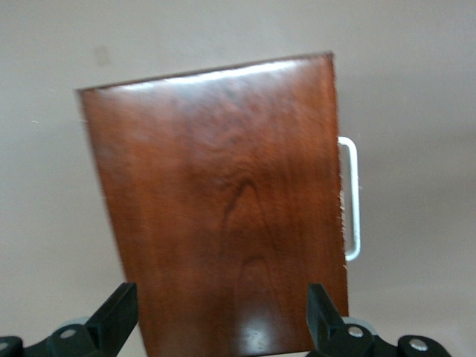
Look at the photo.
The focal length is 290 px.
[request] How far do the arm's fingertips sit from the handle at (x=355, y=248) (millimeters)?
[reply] 447
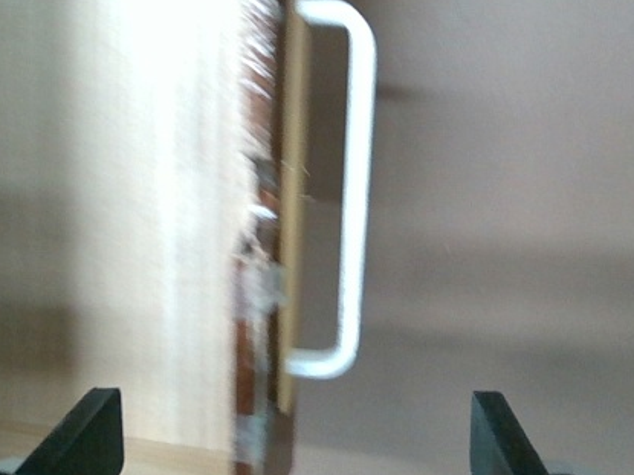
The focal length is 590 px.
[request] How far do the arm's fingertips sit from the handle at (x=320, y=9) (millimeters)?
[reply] 156
